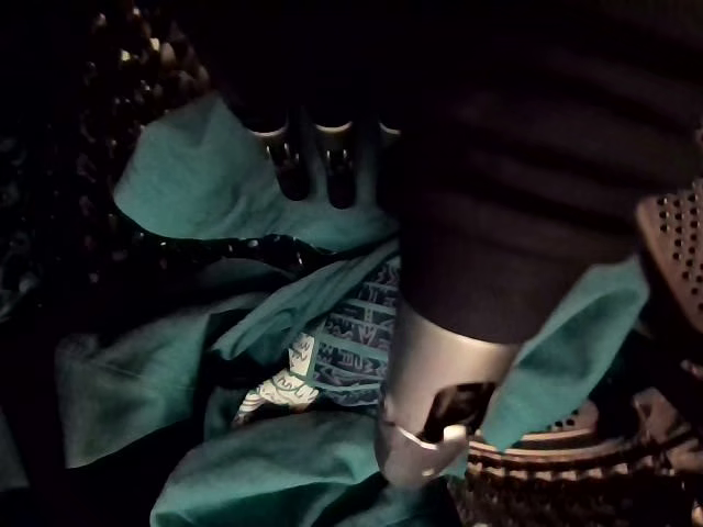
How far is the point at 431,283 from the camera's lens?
68 mm

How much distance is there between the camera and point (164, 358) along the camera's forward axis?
0.549 feet

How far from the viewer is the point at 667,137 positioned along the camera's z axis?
72 mm

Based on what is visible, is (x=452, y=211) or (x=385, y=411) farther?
(x=385, y=411)

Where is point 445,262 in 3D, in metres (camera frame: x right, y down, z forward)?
(0.017, -0.002, 0.068)

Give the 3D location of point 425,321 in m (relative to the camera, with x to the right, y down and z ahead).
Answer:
(0.014, 0.010, 0.070)

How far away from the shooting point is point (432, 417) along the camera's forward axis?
8.3 cm

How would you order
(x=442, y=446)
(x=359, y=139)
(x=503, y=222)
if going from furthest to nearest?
(x=359, y=139) > (x=442, y=446) > (x=503, y=222)

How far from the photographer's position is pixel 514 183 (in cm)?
6.6

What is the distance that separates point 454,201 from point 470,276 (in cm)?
1.5

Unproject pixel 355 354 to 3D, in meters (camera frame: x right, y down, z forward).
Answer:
(-0.002, 0.035, 0.144)

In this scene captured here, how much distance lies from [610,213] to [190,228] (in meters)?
0.14

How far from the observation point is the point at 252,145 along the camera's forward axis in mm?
131

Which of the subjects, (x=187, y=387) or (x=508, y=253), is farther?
(x=187, y=387)

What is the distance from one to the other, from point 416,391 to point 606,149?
0.224ft

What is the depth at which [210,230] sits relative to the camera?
0.466ft

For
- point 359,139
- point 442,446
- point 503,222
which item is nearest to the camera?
point 503,222

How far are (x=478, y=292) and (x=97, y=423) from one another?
0.20m

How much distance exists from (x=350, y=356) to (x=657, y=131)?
0.12 meters

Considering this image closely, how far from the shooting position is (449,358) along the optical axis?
72 mm

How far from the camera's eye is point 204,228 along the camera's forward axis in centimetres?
14.1
